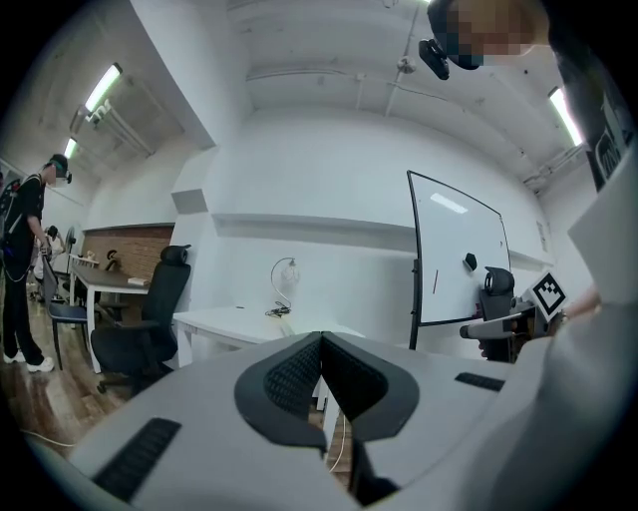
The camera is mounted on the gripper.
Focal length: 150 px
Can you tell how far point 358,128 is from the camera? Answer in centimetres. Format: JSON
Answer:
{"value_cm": 131.7}
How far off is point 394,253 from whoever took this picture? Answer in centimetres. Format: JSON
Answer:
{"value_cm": 117.7}
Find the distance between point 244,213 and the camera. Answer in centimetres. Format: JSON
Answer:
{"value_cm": 110.8}
